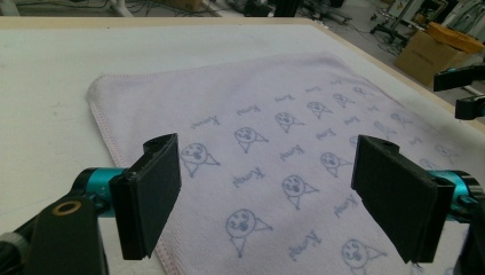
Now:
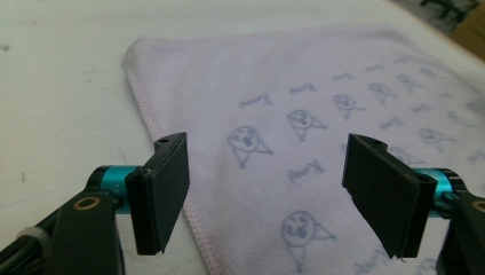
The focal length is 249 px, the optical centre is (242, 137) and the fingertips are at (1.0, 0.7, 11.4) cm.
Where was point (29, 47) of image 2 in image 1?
out of view
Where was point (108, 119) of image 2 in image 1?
[72, 145]
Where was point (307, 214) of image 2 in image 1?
[248, 212]
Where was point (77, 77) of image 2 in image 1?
[43, 111]
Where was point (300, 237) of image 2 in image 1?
[241, 230]
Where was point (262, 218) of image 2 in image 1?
[209, 216]
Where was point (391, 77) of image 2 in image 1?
[327, 96]
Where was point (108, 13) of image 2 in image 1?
[72, 54]
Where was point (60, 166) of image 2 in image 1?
[27, 187]
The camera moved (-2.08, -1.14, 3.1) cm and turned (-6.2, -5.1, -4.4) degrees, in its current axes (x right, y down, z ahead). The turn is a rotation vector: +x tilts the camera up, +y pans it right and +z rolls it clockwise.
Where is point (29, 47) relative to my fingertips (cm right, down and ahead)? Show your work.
Same point in image 1: out of view, so can't triangulate
Depth by eye: about 16.4 cm
Right of the camera: about -14.2 cm
Down from the camera: about -6.0 cm
Offset = (right, down, depth) - fingertips = (-14.2, -6.0, 16.4) - (1.0, 0.7, 11.4) = (-15.2, -6.7, 5.0) cm
Between the fingers? no
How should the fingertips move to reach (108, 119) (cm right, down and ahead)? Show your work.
Same point in image 1: (72, 145)
Lens distortion: small, but the shift is too small to rely on once the turn is undone
Depth by eye: about 14.6 cm
Right of the camera: about -8.0 cm
Down from the camera: about -1.0 cm
Offset = (right, down, depth) - fingertips = (-8.0, -1.0, 14.6) - (1.0, 0.7, 11.4) = (-9.0, -1.7, 3.2) cm
Between the fingers? no
